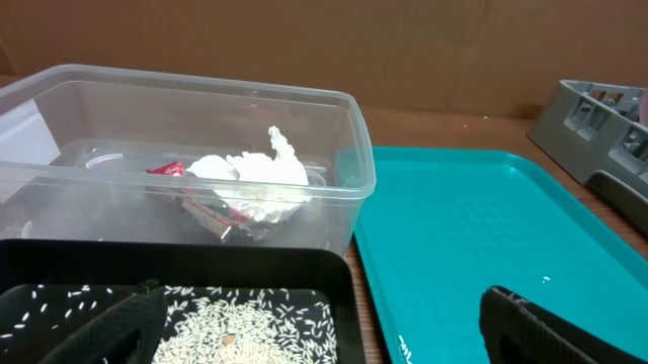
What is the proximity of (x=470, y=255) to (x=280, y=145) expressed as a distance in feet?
0.739

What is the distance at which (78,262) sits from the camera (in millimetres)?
243

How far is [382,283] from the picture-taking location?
292 mm

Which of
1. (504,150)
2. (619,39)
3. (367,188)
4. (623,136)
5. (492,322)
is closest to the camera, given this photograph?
(492,322)

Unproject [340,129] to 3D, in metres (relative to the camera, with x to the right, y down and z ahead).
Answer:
(0.018, -0.060, 0.370)

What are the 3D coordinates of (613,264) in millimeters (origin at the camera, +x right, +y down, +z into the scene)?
(308, 87, 347)

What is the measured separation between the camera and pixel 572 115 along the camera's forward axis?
516 millimetres

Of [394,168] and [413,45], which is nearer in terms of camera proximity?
[394,168]

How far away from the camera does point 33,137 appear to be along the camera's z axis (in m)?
0.303

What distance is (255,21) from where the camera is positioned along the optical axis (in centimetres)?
52.4

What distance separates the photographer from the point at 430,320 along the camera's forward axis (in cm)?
26.8

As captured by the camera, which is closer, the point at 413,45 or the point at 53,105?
the point at 53,105

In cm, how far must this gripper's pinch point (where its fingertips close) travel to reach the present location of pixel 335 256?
16.2

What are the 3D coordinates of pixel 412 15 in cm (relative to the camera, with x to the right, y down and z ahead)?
(14.3, -27.3, 53.2)

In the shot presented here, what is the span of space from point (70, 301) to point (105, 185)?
103 millimetres

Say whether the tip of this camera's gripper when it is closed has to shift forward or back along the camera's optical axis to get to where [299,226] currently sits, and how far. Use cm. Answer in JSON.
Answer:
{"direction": "forward", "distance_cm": 15.5}

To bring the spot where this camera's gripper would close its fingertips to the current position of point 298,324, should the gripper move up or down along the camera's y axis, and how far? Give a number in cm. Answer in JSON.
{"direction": "down", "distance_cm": 7.4}

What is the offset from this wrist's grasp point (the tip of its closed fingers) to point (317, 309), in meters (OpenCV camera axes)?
(-0.005, 0.067, 0.168)

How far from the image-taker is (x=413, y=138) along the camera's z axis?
0.530 m

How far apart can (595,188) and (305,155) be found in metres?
0.424

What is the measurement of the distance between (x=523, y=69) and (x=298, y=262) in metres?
0.579

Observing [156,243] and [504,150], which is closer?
[156,243]

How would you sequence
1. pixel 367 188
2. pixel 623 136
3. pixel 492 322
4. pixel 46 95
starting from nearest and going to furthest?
1. pixel 492 322
2. pixel 367 188
3. pixel 46 95
4. pixel 623 136

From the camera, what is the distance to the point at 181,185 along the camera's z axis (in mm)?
213

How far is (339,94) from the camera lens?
0.362 m

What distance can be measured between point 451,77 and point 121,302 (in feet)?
2.076

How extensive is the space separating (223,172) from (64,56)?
451 mm
